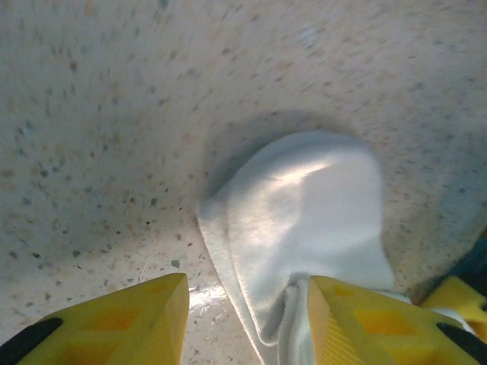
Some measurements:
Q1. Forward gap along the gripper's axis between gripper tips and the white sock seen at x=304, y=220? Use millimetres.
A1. 47

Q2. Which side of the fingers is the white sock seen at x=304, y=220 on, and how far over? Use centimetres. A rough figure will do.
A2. right 3

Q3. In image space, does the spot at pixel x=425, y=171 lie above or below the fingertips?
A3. above

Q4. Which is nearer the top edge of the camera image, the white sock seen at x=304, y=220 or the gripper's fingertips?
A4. the white sock seen at x=304, y=220

